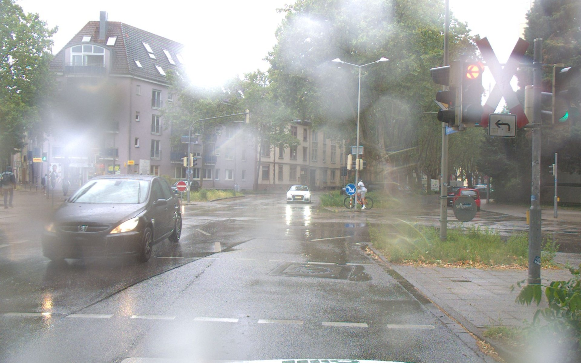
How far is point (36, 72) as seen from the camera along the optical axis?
36.9m

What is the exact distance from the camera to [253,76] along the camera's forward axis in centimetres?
6352

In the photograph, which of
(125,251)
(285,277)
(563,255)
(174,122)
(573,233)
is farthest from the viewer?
(174,122)

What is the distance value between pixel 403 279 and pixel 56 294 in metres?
5.65

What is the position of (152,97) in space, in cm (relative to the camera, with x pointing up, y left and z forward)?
(882, 1617, 5549)

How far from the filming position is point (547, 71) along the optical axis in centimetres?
694

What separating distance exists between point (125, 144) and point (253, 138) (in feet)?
76.7

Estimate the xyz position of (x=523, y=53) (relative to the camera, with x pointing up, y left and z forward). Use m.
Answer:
(1.71, -3.28, 7.04)

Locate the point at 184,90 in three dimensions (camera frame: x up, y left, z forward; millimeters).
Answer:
(9572, 12604, 55640)

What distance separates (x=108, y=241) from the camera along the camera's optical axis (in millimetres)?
8352

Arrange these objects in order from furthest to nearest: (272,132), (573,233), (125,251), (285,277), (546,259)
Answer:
(272,132) > (546,259) > (125,251) > (285,277) > (573,233)

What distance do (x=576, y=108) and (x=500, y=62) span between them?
1.20m

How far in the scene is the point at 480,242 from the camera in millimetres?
10934

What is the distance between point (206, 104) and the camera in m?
50.2

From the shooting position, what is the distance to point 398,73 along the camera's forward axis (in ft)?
122

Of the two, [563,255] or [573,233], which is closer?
[573,233]

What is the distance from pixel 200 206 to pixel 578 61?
2537cm

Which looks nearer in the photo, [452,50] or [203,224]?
[452,50]

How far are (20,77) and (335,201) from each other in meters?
24.1

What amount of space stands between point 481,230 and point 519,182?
1378 inches

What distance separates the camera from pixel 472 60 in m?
6.85

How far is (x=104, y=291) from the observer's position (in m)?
8.28

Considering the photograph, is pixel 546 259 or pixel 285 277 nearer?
pixel 285 277
